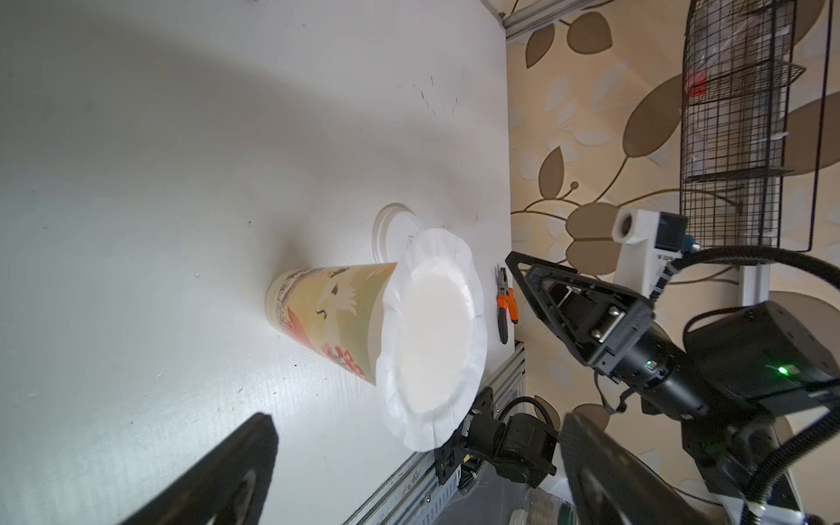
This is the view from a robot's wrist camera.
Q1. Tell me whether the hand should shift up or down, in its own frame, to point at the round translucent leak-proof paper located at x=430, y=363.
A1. Move down.

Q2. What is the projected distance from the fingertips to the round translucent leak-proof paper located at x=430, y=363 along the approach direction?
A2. It's 6.3cm.

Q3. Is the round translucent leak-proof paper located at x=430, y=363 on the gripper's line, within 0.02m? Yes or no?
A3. no

